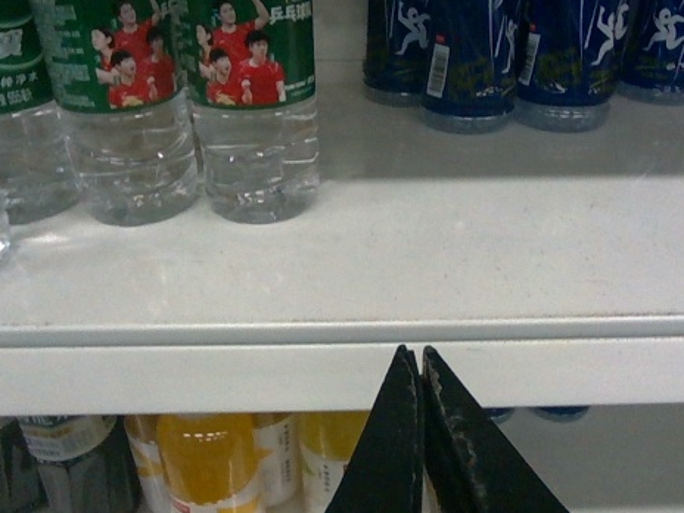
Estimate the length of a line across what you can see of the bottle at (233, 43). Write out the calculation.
Actual span ≈ 6.0 cm
Opposite edges: (181, 48), (312, 36)
Span in pixels = √((312 - 181)² + (48 - 36)²) = 132 px
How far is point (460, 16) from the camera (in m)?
0.39
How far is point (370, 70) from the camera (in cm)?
47.8
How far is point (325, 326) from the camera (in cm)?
24.2
